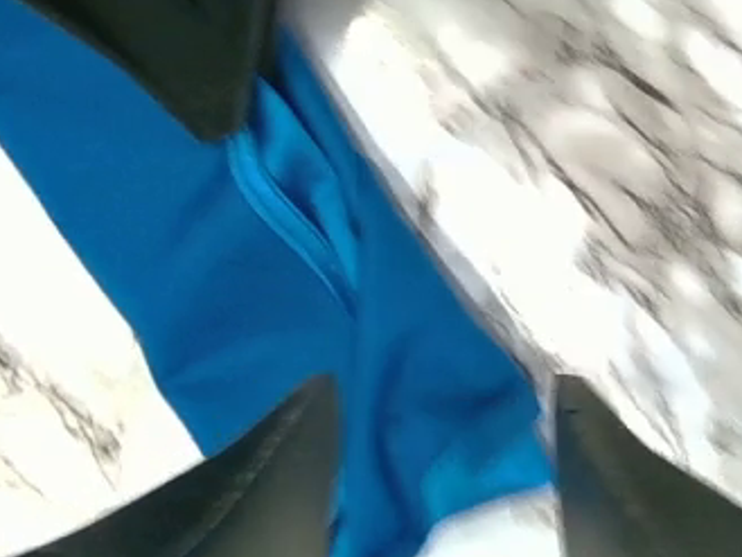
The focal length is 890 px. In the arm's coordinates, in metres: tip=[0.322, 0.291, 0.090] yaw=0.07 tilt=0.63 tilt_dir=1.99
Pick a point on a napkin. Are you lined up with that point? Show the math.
Napkin: at (271, 253)
Where the gripper would land if it went straight down: (523, 280)
Gap right in the image ≈ -0.065 m
Gap up in the image ≈ 0.005 m
Image right, in the arm's axes = (cos(yaw), sin(yaw)) = (cos(0.07), sin(0.07)) = (0.998, 0.070)
Image up, in the arm's axes = (-sin(yaw), cos(yaw)) = (-0.070, 0.998)
Move = gap right × image right + gap up × image up = -0.065 × (0.998, 0.070) + 0.005 × (-0.070, 0.998) = (-0.065, 0.000) m
New position = tip + move = (0.322, 0.291) + (-0.065, 0.000) = (0.257, 0.291) m
Distance to move = √((-0.065)² + 0.000²) = 0.065 m
Lined up (within 0.02 m)? 0.065 ≥ 0.02, so no
